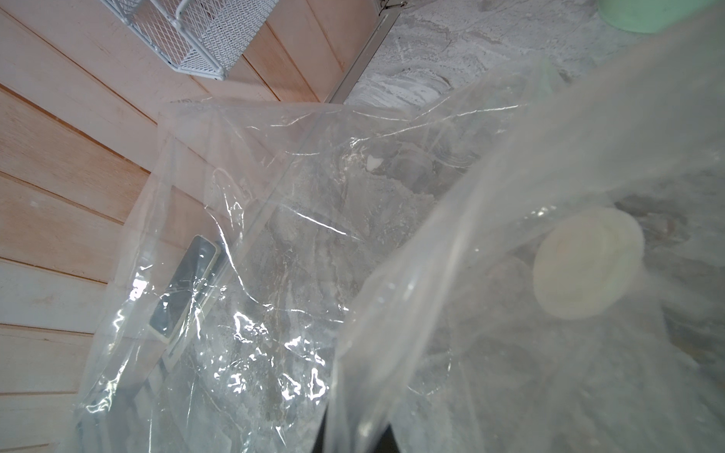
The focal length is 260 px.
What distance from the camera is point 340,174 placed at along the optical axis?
0.284 metres

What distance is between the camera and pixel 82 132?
25.7 centimetres

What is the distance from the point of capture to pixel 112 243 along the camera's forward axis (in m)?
0.306

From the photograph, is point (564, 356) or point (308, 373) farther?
point (308, 373)

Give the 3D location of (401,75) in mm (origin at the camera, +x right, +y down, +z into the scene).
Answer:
(46, -165, 308)

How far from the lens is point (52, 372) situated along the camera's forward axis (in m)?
0.308

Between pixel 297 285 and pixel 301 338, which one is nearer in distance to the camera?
pixel 301 338

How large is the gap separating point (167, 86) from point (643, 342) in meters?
0.451

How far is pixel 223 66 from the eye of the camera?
210 mm

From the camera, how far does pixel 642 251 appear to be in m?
0.151

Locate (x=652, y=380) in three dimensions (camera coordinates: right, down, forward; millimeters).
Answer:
(144, 72, 132)

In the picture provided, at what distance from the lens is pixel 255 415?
0.716 feet

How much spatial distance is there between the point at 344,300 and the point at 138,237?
285 millimetres

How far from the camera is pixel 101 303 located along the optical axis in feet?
1.044

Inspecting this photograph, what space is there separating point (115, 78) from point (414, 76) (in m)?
0.316

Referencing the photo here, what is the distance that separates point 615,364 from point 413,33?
36.0cm

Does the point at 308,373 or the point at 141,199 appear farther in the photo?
the point at 141,199
